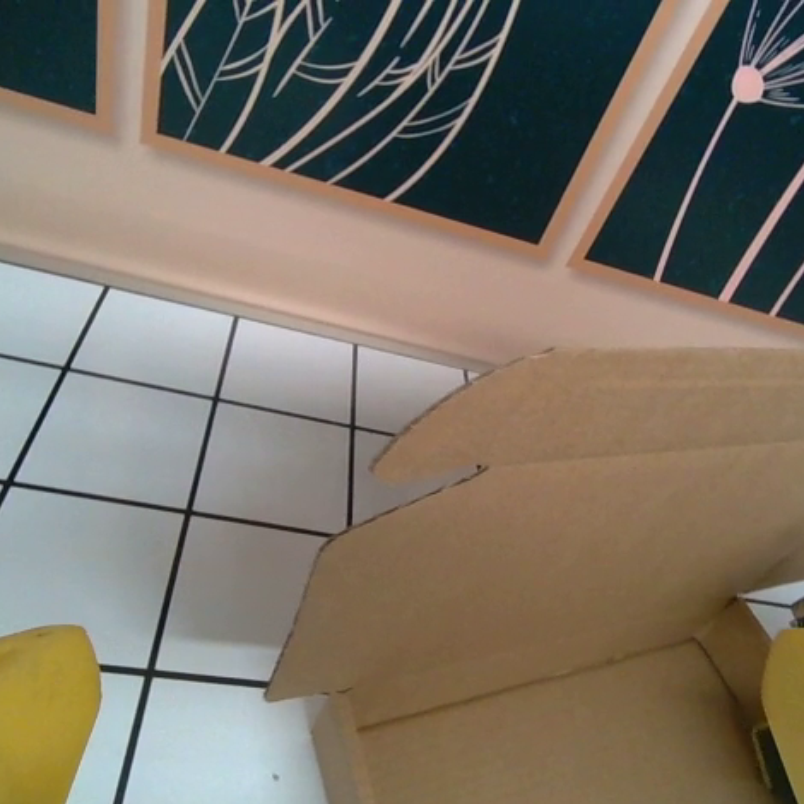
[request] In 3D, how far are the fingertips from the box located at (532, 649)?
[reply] Approximately 27.4 centimeters.
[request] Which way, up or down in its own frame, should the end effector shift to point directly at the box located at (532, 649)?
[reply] Down.
